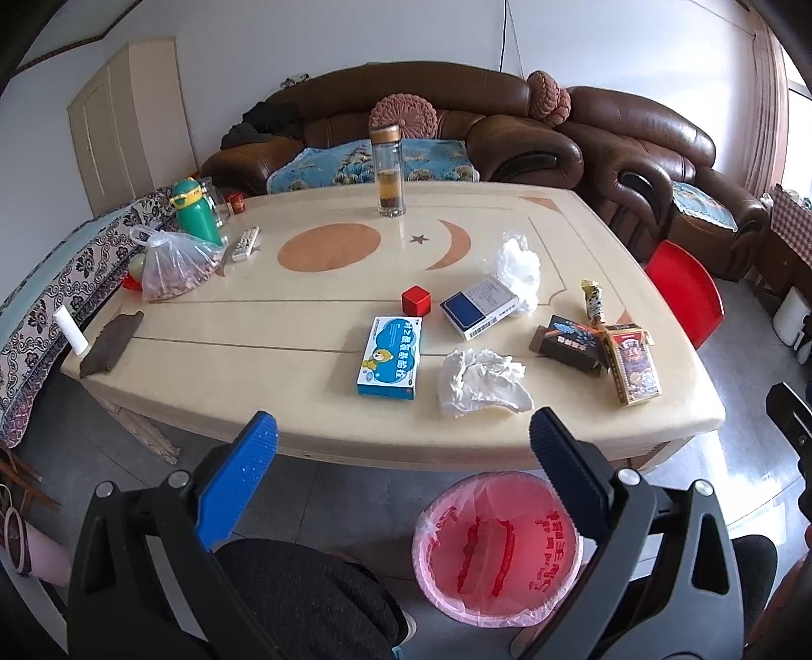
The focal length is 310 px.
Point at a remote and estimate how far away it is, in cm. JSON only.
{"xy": [246, 244], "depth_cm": 60.2}
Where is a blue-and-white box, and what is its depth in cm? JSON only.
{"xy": [480, 307], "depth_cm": 38.1}
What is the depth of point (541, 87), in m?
1.282
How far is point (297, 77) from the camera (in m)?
1.471
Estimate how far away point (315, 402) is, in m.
0.332
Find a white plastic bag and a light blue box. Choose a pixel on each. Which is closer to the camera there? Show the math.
White plastic bag: at (518, 267), depth: about 41.0 cm
Light blue box: at (391, 357), depth: about 34.5 cm
Compare the depths: 34.5 < 41.0
Answer: light blue box
